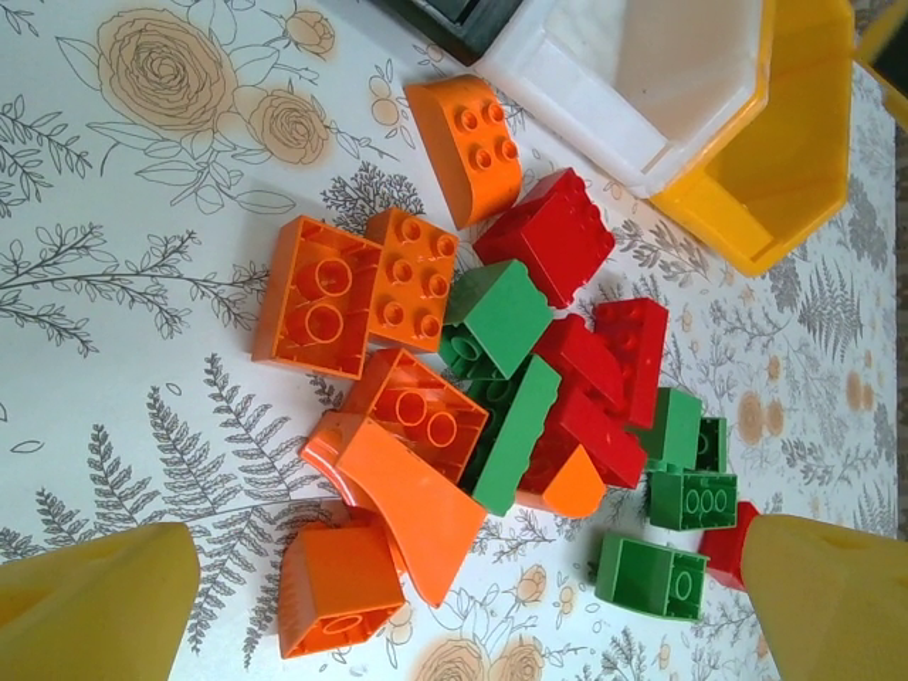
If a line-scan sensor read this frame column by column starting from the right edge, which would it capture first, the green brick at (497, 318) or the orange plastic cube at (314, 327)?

the green brick

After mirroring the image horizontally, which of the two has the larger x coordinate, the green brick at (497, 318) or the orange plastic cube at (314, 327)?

the orange plastic cube

